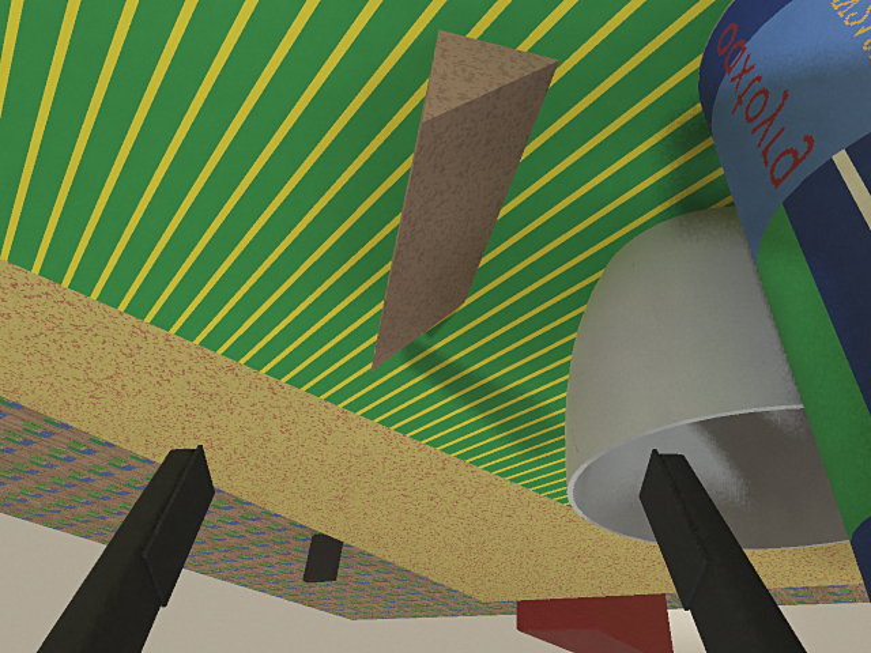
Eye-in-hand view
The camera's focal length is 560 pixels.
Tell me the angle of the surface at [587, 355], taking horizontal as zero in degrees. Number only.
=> 83
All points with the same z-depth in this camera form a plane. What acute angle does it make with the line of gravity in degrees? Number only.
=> 37
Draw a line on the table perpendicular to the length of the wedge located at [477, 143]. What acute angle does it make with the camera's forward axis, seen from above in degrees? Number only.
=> 79
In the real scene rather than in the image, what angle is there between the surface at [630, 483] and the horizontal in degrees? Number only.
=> 88
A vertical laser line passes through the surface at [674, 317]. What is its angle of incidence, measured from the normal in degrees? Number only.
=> 85
